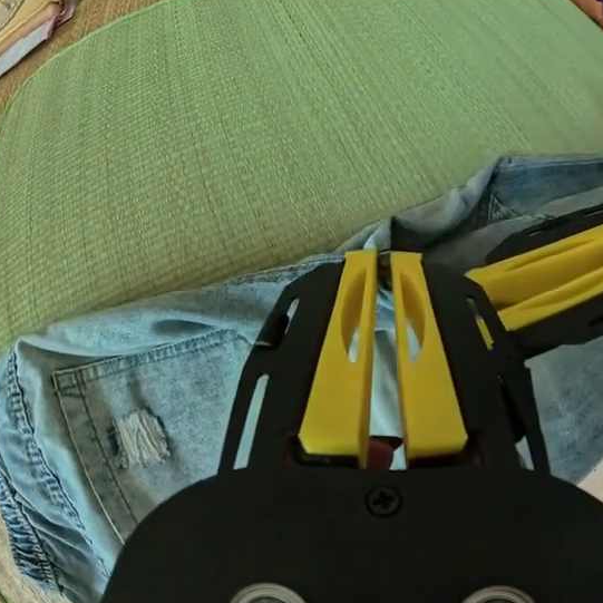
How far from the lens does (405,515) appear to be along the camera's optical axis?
0.153 feet

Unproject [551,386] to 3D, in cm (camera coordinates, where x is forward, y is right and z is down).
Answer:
(20.2, 20.2, 7.9)

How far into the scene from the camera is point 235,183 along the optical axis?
10.76 inches

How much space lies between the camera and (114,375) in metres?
0.219

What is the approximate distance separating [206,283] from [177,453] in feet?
0.432

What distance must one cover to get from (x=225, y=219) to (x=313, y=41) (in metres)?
0.248

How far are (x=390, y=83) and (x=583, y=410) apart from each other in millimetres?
393

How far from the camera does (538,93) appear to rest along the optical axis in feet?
0.907

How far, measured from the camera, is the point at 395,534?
0.045 metres

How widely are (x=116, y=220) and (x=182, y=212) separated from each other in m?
0.070

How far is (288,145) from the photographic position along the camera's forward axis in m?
0.277

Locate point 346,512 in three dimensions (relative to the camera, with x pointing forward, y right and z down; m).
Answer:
(0.050, 0.006, 0.038)

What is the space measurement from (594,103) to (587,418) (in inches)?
18.57

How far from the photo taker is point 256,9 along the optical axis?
1.033 ft

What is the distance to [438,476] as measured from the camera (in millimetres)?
50

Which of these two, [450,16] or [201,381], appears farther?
[450,16]

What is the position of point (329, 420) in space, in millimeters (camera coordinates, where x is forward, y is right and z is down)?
(71, 5, 28)

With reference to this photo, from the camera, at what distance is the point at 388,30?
300 mm

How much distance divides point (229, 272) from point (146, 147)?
166 millimetres
